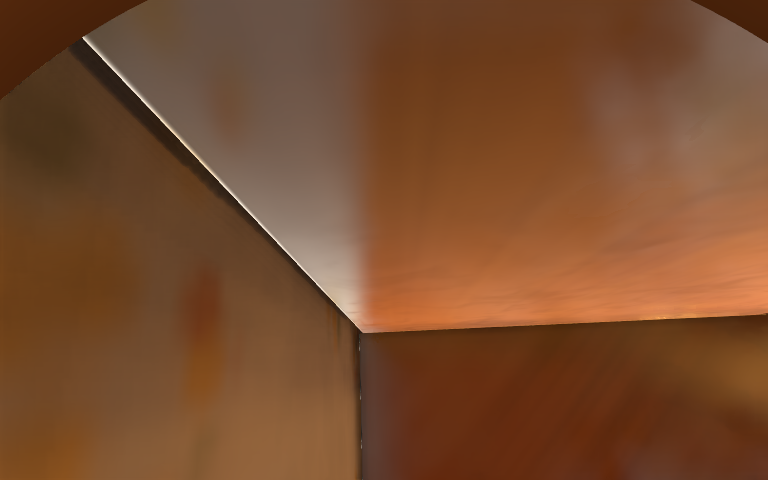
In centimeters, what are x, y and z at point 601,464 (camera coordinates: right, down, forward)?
(14.4, 14.8, 25.1)

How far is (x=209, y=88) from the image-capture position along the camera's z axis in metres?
0.041

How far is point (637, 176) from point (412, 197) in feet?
0.126

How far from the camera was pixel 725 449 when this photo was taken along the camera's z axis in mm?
252

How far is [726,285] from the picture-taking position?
169 mm

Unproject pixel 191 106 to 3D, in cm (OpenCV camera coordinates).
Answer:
(-2.2, -1.5, 4.3)

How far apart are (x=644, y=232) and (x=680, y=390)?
246 millimetres

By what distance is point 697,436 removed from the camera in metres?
0.255

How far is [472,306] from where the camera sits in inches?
7.73

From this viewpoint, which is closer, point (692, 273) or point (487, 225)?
point (487, 225)

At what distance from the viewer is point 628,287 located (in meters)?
0.164

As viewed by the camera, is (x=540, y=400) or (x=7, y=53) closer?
(x=7, y=53)

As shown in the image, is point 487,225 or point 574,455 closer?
point 487,225

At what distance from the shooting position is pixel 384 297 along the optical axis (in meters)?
0.162

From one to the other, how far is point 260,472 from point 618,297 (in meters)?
0.180

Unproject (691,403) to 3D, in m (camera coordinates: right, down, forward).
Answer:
(0.211, 0.112, 0.261)

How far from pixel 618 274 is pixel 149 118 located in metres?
0.148

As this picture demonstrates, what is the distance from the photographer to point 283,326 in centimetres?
10.1

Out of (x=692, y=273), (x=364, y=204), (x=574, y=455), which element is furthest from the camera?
(x=574, y=455)

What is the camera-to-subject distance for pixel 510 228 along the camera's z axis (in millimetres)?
87

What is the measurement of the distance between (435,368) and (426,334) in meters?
0.025

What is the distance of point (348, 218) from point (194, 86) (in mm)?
41

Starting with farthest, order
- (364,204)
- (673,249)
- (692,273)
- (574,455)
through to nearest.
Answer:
(574,455) → (692,273) → (673,249) → (364,204)
